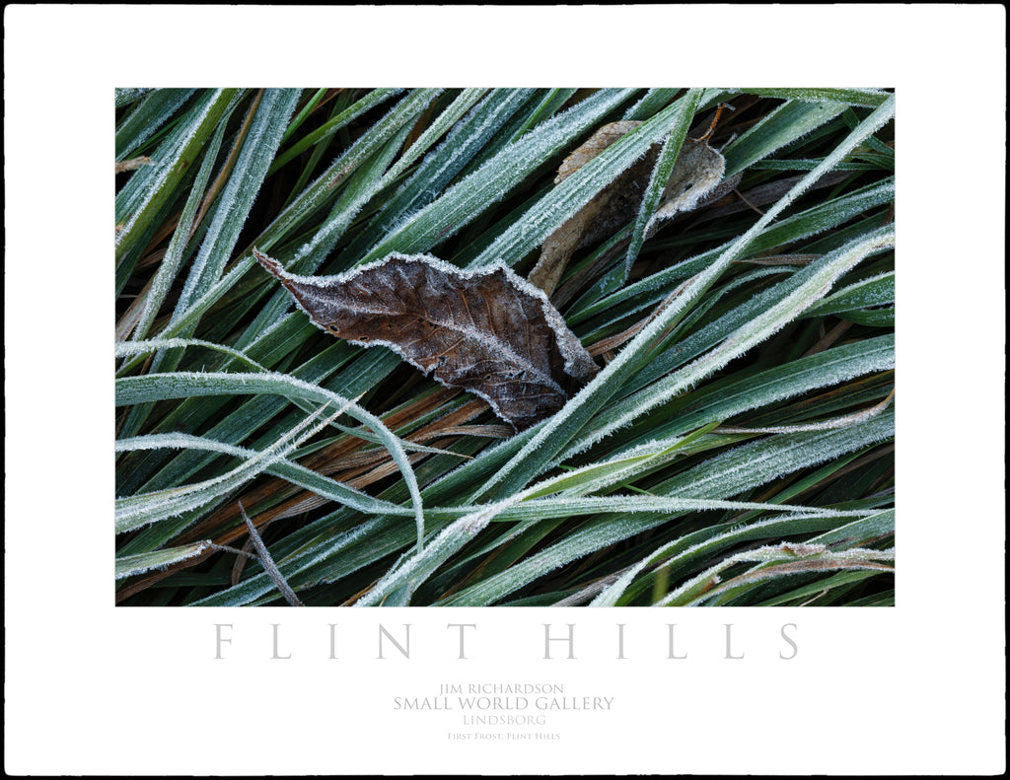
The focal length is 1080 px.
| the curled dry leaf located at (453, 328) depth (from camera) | 8.8 inches |
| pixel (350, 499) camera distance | 8.9 inches |
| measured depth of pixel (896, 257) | 9.1 inches |
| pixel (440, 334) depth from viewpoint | 8.8 inches |
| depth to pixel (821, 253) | 9.2 inches |
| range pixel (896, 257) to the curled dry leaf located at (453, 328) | 3.8 inches |
